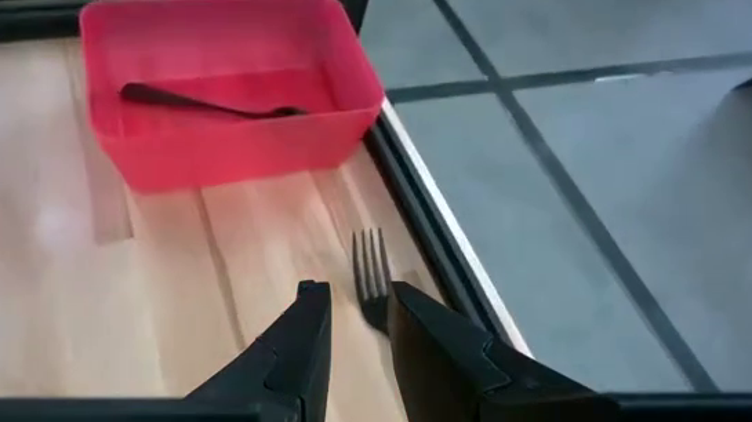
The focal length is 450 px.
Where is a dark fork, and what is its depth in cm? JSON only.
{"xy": [369, 276], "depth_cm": 30.3}
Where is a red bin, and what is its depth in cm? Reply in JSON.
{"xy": [225, 86], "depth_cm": 37.1}
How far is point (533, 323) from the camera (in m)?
1.255
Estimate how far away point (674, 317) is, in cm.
134.0
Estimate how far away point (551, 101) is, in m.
1.756
